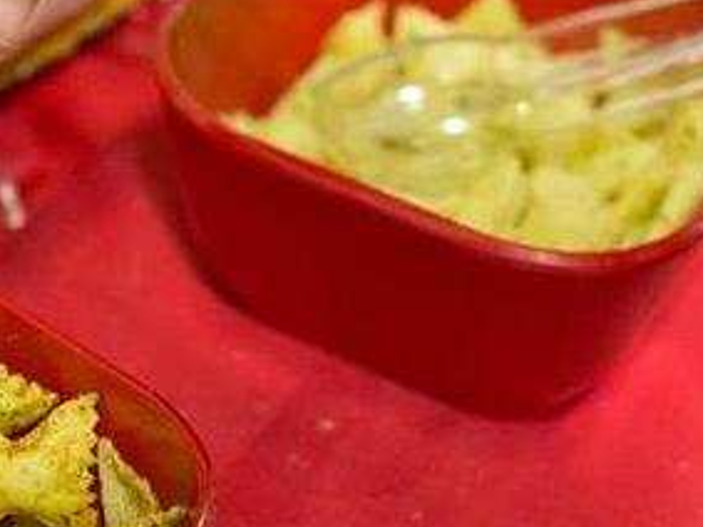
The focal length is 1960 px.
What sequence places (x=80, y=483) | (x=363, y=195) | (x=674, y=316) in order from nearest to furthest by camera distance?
(x=80, y=483)
(x=363, y=195)
(x=674, y=316)

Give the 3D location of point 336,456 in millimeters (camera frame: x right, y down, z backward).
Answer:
(-6, 79, -805)

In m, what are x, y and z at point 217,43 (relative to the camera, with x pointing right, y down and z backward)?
(-0.06, -0.10, -0.90)

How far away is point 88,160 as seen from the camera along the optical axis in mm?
931

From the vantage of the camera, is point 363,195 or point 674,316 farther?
point 674,316

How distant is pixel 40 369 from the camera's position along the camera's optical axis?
683 millimetres

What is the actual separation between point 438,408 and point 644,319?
0.30ft

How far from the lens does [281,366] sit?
0.84 m

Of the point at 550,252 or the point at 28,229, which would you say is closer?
the point at 550,252

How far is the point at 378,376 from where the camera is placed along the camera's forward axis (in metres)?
0.84

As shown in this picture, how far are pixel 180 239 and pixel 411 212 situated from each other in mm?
171

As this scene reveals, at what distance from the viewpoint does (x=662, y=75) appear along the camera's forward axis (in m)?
0.91

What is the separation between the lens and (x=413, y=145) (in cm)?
86

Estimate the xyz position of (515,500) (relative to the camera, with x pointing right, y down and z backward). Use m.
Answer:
(0.07, 0.10, -0.80)

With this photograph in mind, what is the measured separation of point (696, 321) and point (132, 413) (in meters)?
0.33

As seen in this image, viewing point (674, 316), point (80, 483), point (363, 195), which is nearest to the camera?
point (80, 483)

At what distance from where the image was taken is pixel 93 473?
657mm

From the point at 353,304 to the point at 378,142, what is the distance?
86mm

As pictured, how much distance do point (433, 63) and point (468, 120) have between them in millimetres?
42

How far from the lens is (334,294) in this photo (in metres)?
0.82

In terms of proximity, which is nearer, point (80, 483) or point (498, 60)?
point (80, 483)

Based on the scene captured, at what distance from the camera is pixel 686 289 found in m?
0.92

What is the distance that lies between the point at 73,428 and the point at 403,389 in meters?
0.22
